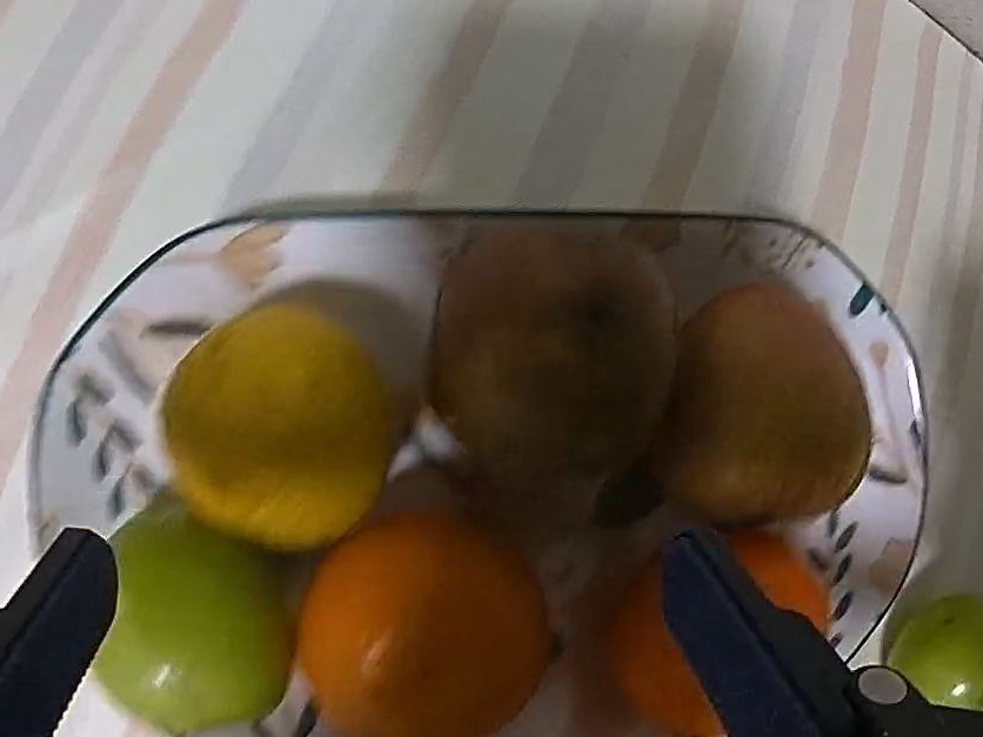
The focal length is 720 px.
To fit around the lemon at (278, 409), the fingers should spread 5.4 centimetres.
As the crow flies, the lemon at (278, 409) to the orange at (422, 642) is 6.2 centimetres.
